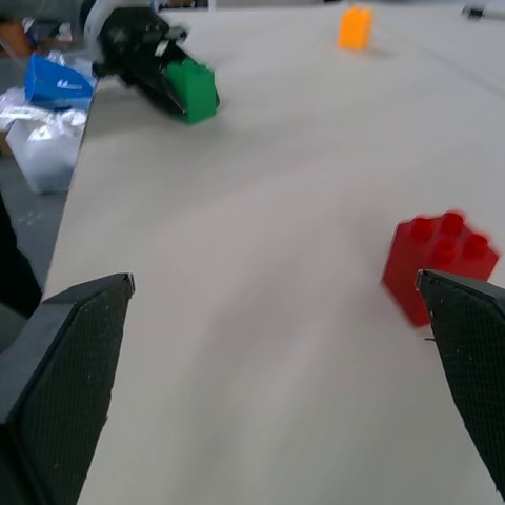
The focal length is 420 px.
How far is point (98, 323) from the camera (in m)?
0.08
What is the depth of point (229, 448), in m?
0.15
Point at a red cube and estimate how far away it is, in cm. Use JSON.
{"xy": [436, 259], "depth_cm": 17.0}
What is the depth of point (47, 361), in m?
0.06
